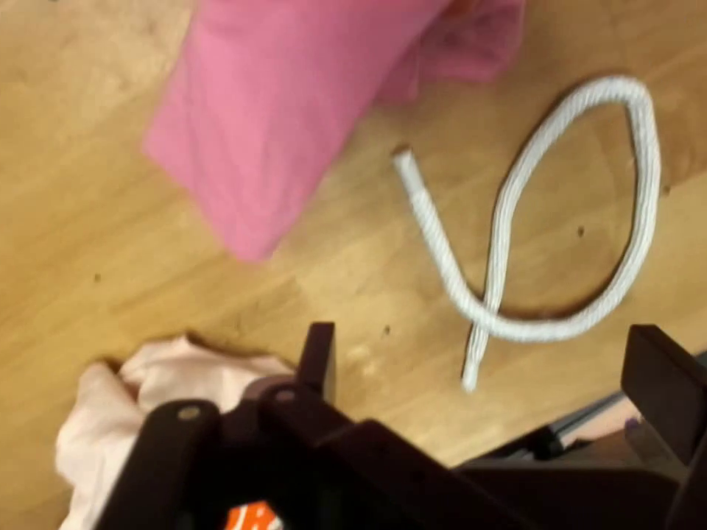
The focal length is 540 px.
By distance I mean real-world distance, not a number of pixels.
Straight-line distance, the spot at (x=4, y=416) to the spot at (x=346, y=429): 446 millimetres.
Of the spot at (x=232, y=199) and the spot at (x=346, y=429), the one in front from the camera's view is the spot at (x=346, y=429).
By my estimate, the spot at (x=304, y=417) is 108 millimetres from the camera.
From the spot at (x=340, y=123) to the spot at (x=304, y=417) it is 173 millimetres.
Out of the spot at (x=110, y=204) and the spot at (x=340, y=123), the one further from the camera is the spot at (x=110, y=204).
Along the camera's viewing axis, the spot at (x=188, y=257) is 389 millimetres out.
By my estimate, the spot at (x=4, y=416) is 438 millimetres from the camera.
